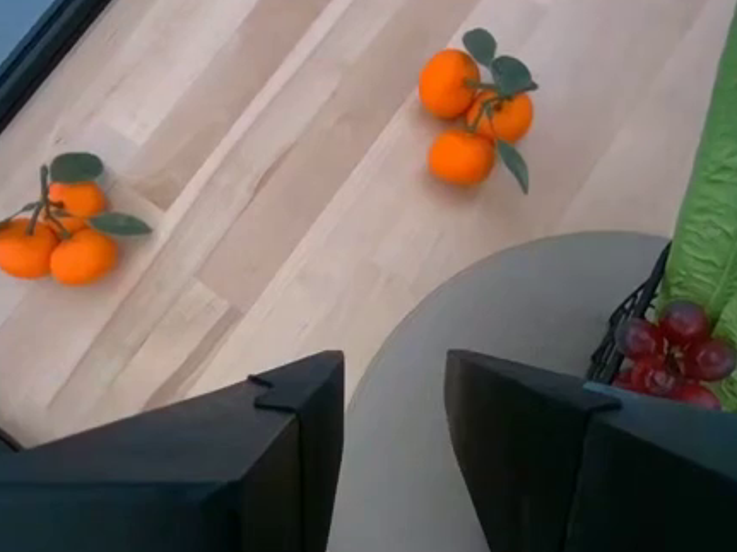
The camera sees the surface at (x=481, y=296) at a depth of 0.385 metres.
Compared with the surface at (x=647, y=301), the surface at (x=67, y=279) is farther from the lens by 0.098 metres.
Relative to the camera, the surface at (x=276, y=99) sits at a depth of 0.415 metres.
